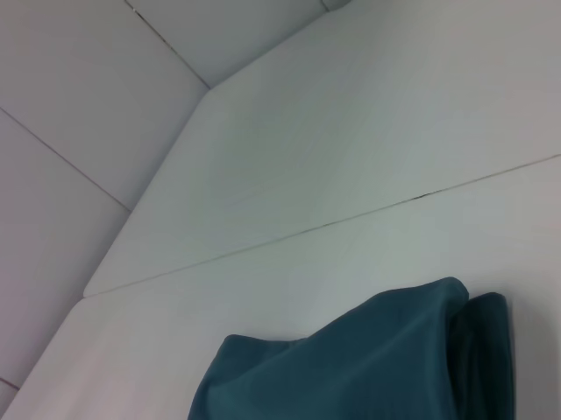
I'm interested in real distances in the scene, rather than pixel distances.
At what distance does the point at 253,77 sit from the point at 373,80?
1.462 feet

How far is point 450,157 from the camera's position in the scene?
48.1 centimetres

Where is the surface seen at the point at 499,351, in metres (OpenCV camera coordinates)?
(0.128, 0.083, 0.320)

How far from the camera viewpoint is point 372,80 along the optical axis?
69.9 cm

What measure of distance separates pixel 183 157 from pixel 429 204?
0.698 m

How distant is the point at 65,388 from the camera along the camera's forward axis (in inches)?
29.22

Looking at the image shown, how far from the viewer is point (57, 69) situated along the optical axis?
3.377 feet

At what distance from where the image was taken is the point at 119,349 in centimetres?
70.2

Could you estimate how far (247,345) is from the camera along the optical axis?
501 mm

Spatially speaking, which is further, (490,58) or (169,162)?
(169,162)

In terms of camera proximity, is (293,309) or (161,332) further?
(161,332)

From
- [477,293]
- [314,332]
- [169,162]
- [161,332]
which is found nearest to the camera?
[477,293]

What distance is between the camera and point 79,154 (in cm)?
104.3

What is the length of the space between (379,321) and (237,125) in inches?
24.88

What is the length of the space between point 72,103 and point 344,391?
0.874 meters

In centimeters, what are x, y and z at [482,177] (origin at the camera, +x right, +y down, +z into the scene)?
(16.1, -2.9, 43.7)

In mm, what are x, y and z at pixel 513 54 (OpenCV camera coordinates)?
(221, -153, 520)

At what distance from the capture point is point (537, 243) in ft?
1.176

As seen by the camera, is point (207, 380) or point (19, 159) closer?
point (207, 380)

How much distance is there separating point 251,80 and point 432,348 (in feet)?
2.764

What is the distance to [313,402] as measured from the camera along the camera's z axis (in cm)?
40.0

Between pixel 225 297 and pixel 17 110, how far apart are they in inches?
24.63

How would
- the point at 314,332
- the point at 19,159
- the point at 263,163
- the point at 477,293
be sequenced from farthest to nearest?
the point at 19,159 > the point at 263,163 > the point at 314,332 > the point at 477,293
